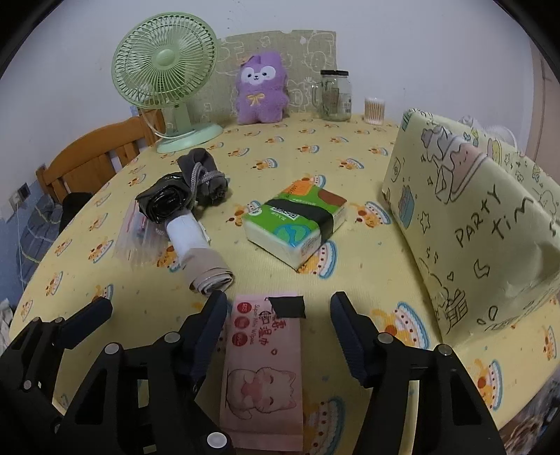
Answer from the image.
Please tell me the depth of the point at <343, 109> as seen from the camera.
18.0 in
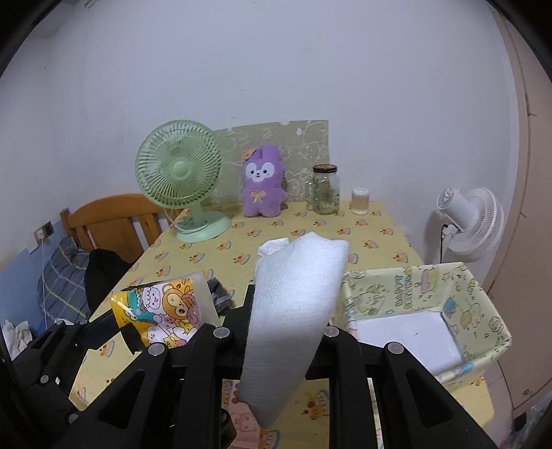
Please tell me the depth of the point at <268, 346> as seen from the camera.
2.5 in
